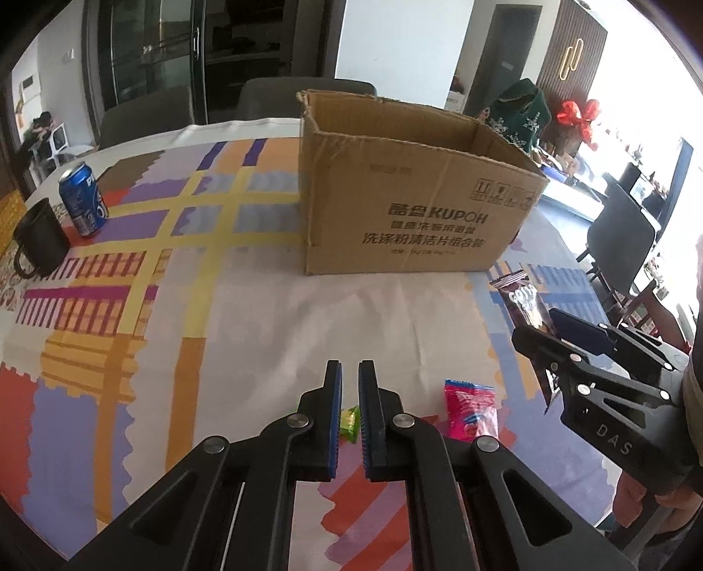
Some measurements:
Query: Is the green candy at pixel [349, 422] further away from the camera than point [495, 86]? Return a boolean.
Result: False
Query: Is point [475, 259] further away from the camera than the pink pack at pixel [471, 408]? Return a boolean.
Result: True
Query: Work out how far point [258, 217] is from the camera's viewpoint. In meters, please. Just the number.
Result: 0.320
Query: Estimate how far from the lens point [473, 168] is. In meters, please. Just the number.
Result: 0.186
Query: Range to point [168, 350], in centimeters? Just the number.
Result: 19.8
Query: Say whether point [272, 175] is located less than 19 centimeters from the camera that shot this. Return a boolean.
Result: False
